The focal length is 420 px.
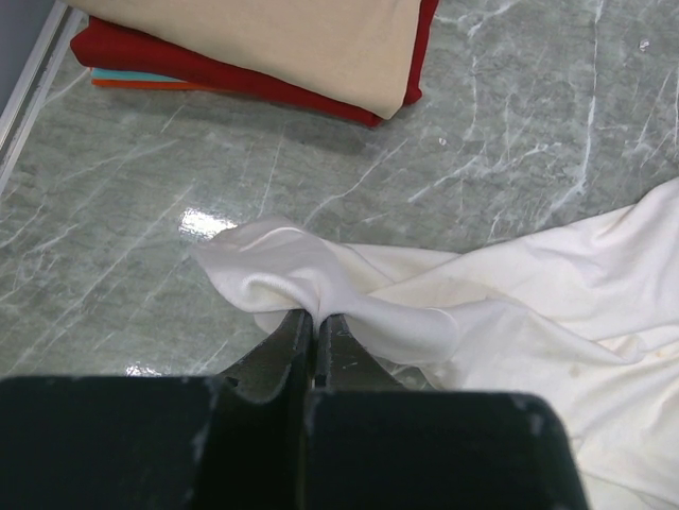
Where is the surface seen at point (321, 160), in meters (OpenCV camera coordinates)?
(-0.014, -0.083, 0.359)

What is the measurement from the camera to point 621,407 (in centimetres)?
35.8

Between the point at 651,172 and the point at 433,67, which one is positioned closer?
the point at 433,67

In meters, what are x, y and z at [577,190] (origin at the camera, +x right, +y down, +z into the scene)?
(0.232, -0.065, 0.398)

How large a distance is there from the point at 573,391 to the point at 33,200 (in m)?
0.469

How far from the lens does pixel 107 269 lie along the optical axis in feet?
1.062

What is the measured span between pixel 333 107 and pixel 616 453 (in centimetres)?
37.6

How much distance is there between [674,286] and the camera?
0.362m

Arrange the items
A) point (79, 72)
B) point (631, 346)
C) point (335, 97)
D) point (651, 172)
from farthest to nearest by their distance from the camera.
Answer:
point (651, 172) → point (631, 346) → point (79, 72) → point (335, 97)

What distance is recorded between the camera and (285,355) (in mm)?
92

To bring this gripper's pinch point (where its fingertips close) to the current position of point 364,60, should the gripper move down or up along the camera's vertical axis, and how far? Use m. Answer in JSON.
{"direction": "up", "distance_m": 0.149}

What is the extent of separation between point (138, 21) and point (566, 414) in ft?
1.439

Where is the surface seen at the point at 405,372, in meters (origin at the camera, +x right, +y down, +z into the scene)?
(0.057, 0.096, 0.349)

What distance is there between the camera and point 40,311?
313mm

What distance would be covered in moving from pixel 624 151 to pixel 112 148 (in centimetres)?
47.5

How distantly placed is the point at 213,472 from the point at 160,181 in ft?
1.104

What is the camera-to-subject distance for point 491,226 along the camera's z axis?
380 millimetres

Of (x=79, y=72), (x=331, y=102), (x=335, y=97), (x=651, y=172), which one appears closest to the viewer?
(x=335, y=97)

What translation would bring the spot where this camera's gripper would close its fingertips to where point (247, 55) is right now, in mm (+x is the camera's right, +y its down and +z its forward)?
(-51, -145, 112)

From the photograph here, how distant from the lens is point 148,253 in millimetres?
330

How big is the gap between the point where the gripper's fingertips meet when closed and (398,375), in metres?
0.223

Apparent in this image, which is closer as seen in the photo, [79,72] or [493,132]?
[79,72]

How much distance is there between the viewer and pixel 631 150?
1.355 ft

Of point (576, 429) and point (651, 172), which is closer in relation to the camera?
point (576, 429)

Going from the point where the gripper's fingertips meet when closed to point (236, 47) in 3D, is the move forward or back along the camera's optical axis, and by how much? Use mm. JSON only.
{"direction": "forward", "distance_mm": 110}

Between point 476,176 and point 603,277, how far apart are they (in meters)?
0.141

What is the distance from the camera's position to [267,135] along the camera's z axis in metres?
0.354
